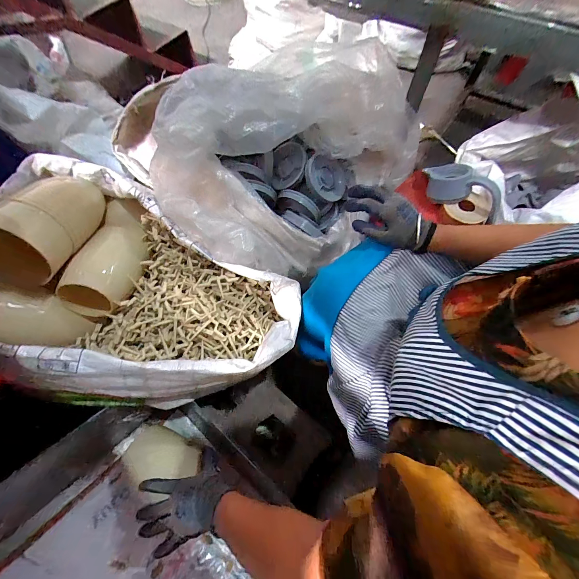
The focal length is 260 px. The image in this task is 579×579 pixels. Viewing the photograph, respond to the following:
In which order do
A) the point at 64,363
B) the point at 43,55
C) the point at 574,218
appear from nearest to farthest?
1. the point at 64,363
2. the point at 574,218
3. the point at 43,55

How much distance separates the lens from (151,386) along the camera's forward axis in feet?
1.562

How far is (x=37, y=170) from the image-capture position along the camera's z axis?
616 mm

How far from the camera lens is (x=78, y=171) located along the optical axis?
0.619m

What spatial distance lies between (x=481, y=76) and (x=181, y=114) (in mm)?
1659

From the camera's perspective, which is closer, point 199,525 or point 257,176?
point 199,525

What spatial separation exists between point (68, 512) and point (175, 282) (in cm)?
52.3

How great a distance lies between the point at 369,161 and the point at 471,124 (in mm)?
726

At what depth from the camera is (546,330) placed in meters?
0.208

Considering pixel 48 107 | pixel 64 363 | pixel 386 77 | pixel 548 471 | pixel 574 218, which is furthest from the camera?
pixel 48 107

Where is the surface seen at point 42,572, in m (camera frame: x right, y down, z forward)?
(-0.464, 0.532, 0.491)

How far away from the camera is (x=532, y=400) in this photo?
6.20 inches

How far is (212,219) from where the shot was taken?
581 millimetres

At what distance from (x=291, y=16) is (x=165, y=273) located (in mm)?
1552

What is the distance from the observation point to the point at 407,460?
189mm

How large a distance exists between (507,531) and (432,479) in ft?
0.138

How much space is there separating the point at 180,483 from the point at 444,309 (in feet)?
1.720

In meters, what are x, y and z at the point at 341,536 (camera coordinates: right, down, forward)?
(0.048, 0.227, 0.240)

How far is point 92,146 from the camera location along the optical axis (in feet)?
3.091

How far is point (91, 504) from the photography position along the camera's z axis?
1.837 feet

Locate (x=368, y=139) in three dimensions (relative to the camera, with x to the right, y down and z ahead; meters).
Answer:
(0.195, -0.372, 0.646)

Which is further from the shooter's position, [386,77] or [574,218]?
[386,77]

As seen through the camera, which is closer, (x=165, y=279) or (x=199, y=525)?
(x=199, y=525)
